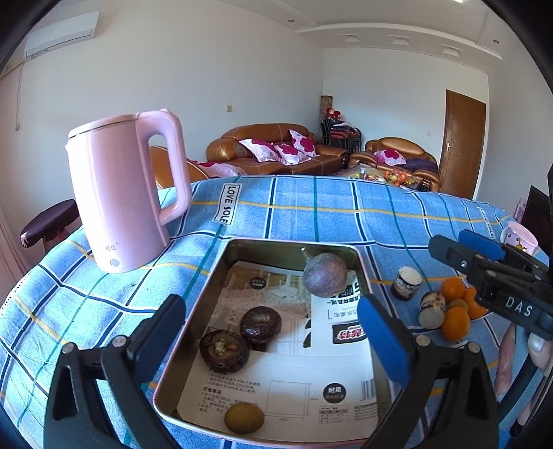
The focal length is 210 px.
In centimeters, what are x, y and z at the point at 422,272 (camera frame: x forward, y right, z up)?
(24.7, 22.3, -5.3)

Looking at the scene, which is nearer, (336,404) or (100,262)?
(336,404)

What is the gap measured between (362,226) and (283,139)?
9.209ft

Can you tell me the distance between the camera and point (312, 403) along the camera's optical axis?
0.407ft

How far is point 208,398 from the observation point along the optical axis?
126 mm

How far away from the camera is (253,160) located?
2.15 metres

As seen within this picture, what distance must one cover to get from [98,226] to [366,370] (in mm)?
354

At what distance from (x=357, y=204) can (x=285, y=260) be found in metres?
0.20

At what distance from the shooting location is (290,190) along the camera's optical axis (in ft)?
1.27

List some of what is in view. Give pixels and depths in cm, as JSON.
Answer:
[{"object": "paper-lined metal tin", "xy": [204, 307], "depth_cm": 17.6}]

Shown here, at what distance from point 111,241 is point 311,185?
1.162 feet

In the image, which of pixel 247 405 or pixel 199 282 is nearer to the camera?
pixel 247 405

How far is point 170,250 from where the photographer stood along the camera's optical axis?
30.0 centimetres

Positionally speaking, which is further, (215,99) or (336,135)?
(336,135)

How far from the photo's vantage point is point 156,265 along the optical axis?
0.873 feet

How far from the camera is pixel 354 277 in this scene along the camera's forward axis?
225mm

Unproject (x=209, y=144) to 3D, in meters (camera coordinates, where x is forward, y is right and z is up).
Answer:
(2.335, -0.737, 1.120)

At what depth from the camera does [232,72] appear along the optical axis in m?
2.10
